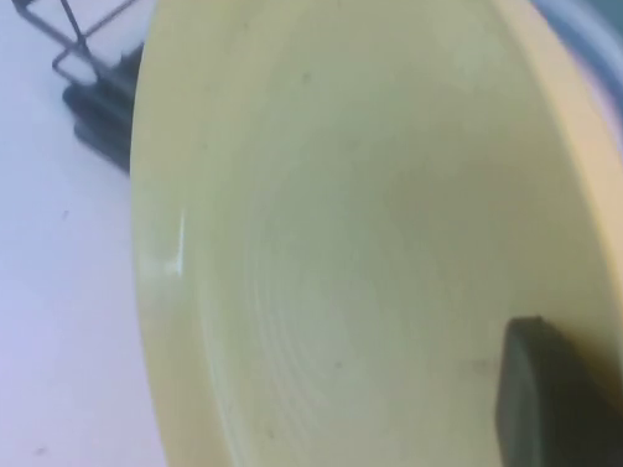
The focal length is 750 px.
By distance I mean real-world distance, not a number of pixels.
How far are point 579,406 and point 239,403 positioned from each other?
14.8 centimetres

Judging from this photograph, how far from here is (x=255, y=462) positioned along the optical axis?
21.6cm

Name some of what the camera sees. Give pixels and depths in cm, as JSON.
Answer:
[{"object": "plate", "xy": [335, 234], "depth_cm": 18.0}]

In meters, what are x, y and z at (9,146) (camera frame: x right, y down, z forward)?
(-0.228, -0.066, 0.565)

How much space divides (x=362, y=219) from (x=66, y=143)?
444mm

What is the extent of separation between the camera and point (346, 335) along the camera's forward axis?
0.599 feet

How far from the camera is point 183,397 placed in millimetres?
232

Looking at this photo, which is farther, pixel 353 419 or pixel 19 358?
pixel 19 358

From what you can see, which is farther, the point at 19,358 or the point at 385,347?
the point at 19,358

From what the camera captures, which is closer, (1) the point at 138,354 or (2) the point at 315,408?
(2) the point at 315,408

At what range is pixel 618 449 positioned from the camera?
0.076 meters

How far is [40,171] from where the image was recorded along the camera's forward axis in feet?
1.808

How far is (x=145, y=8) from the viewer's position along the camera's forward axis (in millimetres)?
627

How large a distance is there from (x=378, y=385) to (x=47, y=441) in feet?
1.088

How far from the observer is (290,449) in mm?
204

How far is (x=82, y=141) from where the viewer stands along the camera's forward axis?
555 mm

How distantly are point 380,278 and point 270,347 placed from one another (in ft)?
0.172

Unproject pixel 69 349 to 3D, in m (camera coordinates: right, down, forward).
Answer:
(-0.153, 0.074, 0.475)
